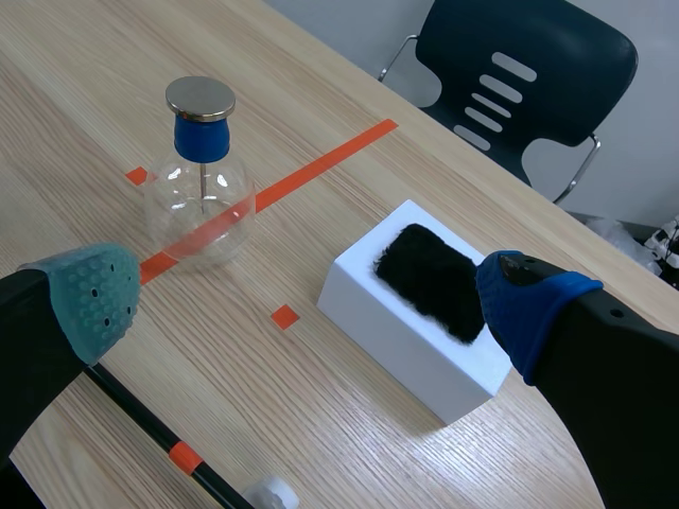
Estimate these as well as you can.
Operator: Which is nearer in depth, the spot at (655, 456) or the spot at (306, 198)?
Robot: The spot at (655, 456).
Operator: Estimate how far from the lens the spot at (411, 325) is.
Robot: 31.2 centimetres.
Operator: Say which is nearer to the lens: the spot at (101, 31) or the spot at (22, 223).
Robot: The spot at (22, 223).
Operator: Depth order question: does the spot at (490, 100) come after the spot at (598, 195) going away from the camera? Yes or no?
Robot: No.
